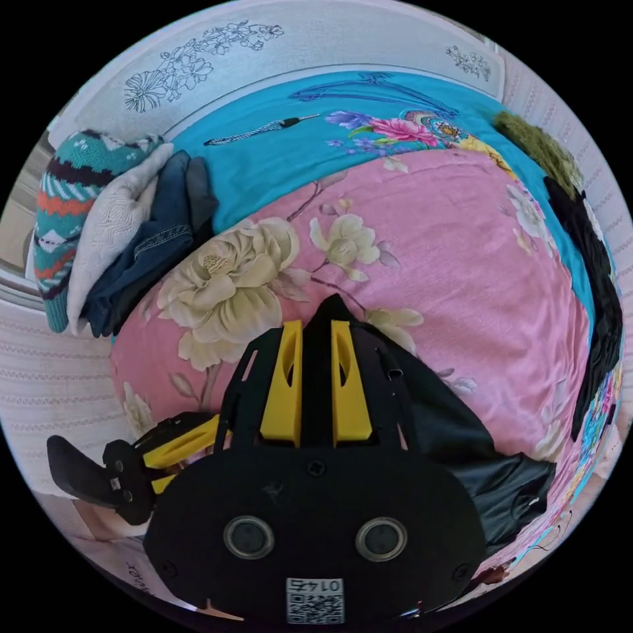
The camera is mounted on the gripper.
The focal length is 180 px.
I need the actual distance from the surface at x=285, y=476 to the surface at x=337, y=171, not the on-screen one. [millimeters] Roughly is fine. 259 millimetres
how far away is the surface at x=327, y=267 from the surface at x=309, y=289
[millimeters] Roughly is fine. 25 millimetres
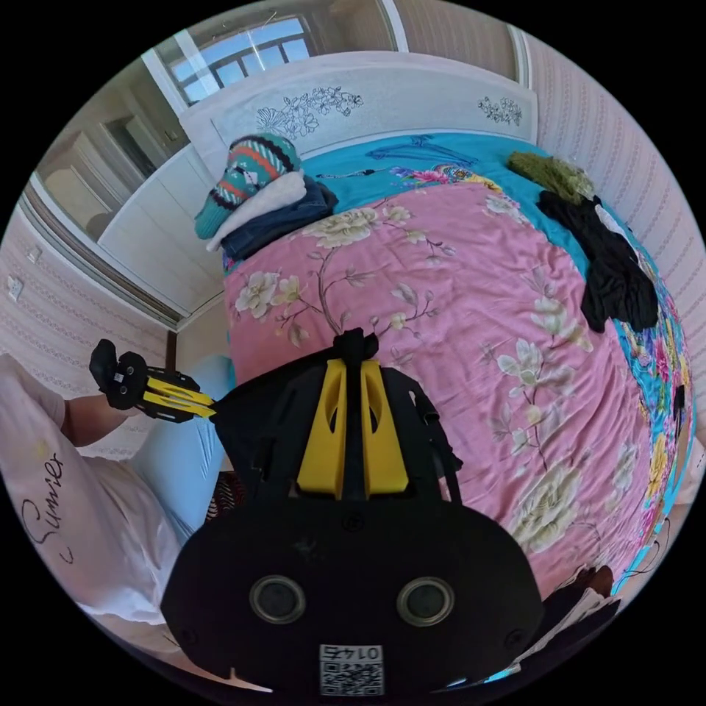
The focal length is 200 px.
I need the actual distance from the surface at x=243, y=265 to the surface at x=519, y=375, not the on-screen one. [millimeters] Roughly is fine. 618 millimetres
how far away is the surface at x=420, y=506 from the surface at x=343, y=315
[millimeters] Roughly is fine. 310 millimetres
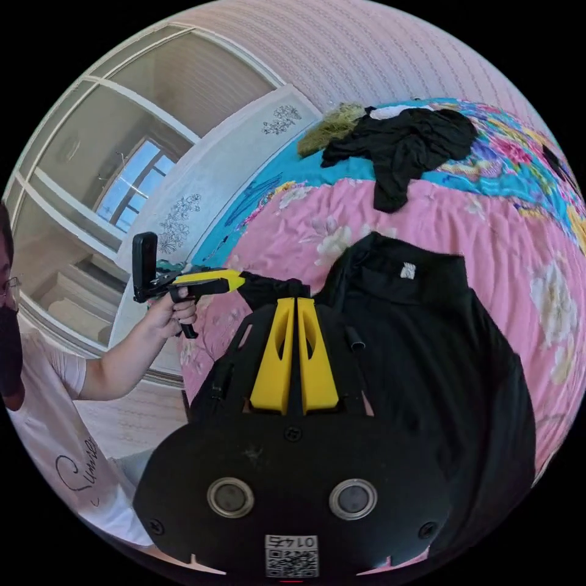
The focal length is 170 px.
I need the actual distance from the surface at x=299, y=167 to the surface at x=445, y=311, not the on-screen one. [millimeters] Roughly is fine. 805 millimetres
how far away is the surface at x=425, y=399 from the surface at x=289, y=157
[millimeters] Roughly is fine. 1164 millimetres
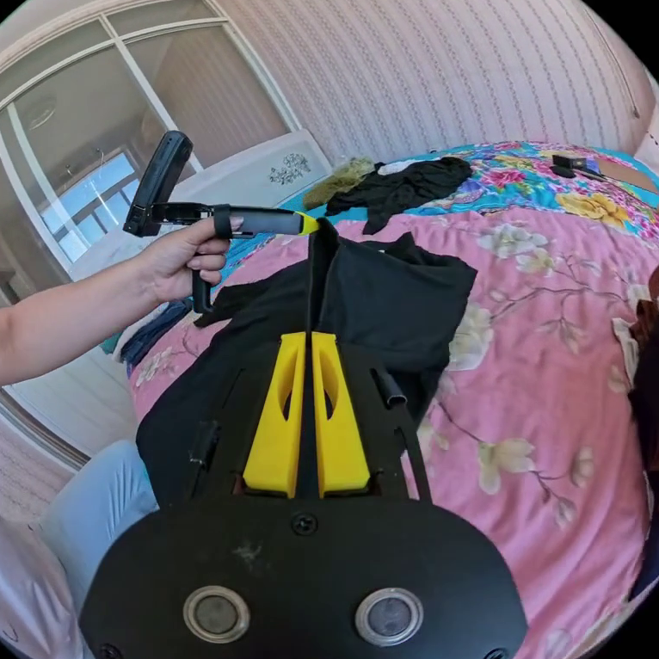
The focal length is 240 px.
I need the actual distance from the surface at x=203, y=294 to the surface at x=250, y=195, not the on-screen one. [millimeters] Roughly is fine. 1330 millimetres
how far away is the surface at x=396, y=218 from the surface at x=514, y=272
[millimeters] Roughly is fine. 366 millimetres
